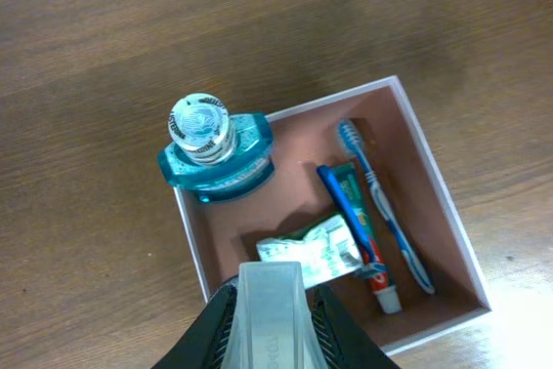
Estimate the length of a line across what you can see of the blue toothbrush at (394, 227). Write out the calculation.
True size ≈ 18.2 cm
Edges: (341, 122), (427, 292)
Size in pixels = √((427 − 341)² + (292 − 122)²) = 191 px
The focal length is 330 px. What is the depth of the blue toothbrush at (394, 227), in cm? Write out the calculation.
Distance from the camera = focal length × true size ÷ size in pixels = 330 × 18.2 ÷ 191 = 31.4 cm
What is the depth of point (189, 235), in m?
0.243
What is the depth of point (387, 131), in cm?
30.0
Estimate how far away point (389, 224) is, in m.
0.325
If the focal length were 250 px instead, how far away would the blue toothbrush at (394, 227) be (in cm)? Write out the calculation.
Distance from the camera = focal length × true size ÷ size in pixels = 250 × 18.2 ÷ 191 = 23.8 cm
